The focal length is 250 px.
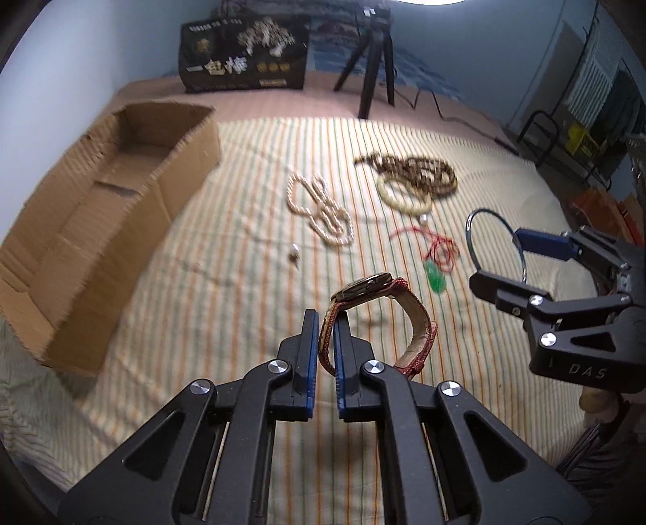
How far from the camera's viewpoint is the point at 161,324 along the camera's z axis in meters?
0.146

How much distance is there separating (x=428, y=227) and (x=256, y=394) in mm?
215

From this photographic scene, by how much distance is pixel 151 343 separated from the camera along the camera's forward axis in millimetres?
137

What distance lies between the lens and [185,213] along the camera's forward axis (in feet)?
0.643

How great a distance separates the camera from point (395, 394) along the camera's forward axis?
2.44 inches

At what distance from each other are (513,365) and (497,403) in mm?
40

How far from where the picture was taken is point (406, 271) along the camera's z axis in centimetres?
19.5

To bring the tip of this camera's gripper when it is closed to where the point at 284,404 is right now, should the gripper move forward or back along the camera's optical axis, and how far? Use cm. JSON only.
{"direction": "back", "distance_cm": 6.7}

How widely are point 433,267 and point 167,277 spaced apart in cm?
21.8

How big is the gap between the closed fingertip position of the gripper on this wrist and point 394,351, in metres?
0.066

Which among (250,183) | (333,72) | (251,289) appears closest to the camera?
(251,289)

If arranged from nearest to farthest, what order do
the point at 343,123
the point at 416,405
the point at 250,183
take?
the point at 416,405
the point at 250,183
the point at 343,123

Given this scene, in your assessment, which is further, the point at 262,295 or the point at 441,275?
the point at 441,275

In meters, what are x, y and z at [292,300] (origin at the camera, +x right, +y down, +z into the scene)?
(-0.021, 0.032, 0.170)

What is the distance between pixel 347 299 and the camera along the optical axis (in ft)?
0.386

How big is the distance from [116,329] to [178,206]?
116mm

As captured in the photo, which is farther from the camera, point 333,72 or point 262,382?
point 333,72

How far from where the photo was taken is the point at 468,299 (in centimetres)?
18.9

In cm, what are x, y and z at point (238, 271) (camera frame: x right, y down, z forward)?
(-6.3, 1.3, 17.5)

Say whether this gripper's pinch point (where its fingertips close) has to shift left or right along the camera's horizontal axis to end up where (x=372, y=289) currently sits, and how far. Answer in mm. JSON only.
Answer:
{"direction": "right", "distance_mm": 24}

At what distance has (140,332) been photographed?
0.456 feet

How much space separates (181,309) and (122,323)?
56 mm

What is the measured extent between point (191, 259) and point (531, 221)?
0.422 meters

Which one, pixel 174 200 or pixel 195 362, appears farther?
pixel 174 200

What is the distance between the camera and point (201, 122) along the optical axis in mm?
201

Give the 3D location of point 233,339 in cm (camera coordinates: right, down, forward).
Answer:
(-5.9, 5.6, 15.0)

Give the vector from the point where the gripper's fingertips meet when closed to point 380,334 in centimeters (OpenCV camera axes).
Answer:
(4.1, 2.1, 3.5)
